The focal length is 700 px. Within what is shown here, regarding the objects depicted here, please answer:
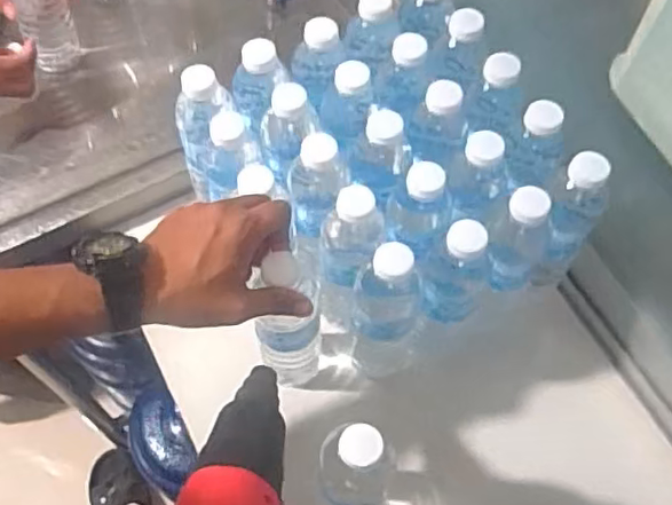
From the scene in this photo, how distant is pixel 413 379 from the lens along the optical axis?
2.397 ft

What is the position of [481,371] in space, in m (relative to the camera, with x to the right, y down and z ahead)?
(0.150, 0.126, 0.736)

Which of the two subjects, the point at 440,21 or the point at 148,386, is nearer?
the point at 440,21

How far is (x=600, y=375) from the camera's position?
2.457 ft

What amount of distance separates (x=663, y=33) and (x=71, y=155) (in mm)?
614

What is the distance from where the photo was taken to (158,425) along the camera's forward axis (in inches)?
46.90

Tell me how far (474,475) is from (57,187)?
0.557 metres

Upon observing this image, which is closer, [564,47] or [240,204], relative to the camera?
[240,204]

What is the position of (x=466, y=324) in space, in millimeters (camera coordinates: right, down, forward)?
(136, 78, 747)

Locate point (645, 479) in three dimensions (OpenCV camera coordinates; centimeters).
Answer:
(30.5, 22.7, 70.3)

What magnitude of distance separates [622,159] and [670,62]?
0.129 metres

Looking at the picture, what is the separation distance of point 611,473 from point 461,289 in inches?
10.16

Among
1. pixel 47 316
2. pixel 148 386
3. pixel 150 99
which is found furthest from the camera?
pixel 148 386

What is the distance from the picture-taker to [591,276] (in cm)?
74.7

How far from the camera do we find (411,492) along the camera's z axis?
68.0cm

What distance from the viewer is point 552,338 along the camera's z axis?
0.758 metres

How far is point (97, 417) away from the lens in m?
1.434

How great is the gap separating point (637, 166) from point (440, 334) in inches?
9.56

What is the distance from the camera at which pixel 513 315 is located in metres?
0.757

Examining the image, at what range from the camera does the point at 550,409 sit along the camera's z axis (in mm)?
728

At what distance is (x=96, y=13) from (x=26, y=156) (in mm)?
225

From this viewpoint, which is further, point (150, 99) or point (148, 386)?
point (148, 386)

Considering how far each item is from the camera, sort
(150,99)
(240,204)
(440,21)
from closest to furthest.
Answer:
(240,204)
(440,21)
(150,99)
